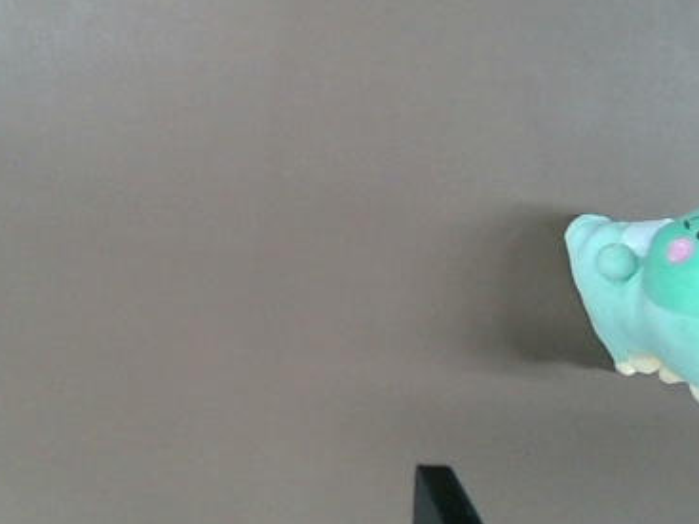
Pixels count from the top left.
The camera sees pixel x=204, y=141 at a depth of 593 millimetres.
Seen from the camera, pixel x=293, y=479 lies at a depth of 651 millimetres.
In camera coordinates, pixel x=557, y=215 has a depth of 628 millimetres.
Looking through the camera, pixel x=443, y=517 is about 131 millimetres away.
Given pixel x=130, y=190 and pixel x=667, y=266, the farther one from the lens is pixel x=130, y=190.
